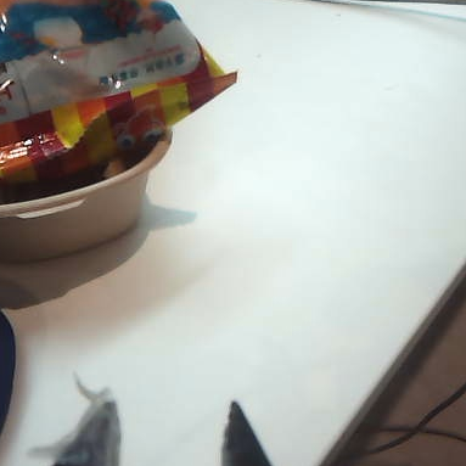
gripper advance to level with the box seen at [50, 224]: 5 inches
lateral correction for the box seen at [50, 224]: Left
